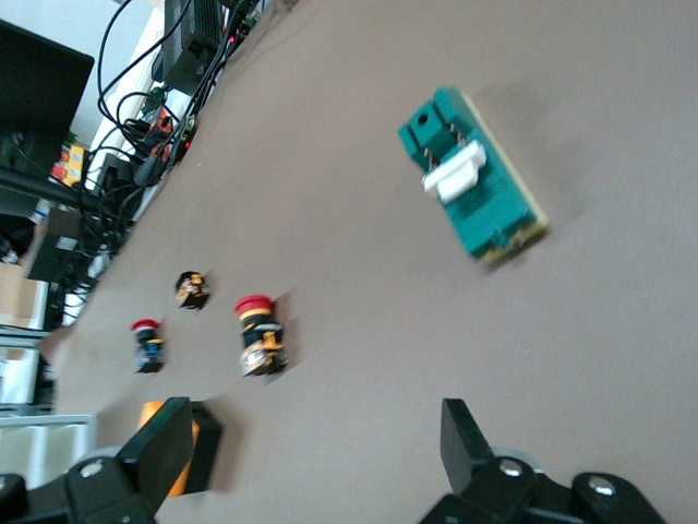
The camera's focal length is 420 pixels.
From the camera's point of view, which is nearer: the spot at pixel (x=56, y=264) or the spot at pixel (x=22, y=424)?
spot at pixel (x=22, y=424)

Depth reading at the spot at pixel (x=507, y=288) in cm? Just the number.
25.6

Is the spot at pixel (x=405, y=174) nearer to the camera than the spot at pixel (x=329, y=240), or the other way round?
spot at pixel (x=405, y=174)

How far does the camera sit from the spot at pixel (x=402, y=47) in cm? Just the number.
37.0

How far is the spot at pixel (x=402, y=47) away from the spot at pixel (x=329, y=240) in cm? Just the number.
18.2

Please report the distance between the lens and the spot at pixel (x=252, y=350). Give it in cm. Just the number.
40.1

